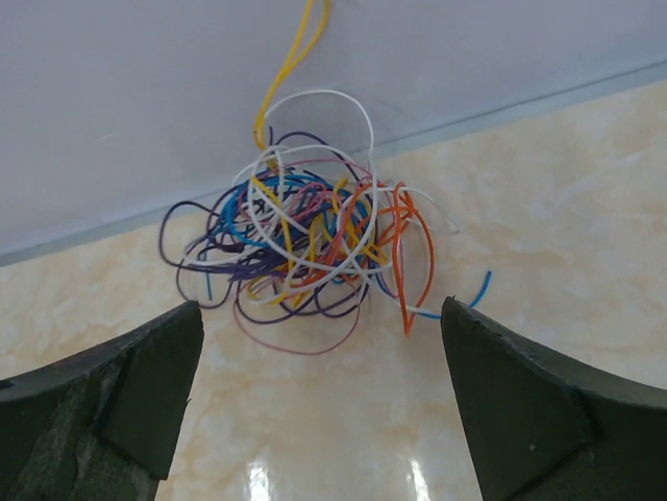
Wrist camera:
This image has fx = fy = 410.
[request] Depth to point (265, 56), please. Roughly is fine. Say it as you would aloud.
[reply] Nineteen centimetres
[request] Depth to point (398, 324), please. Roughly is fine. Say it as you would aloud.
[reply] Twenty-two centimetres
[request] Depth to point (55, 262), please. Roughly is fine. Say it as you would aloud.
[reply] Thirty-one centimetres
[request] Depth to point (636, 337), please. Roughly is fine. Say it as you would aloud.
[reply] Nineteen centimetres
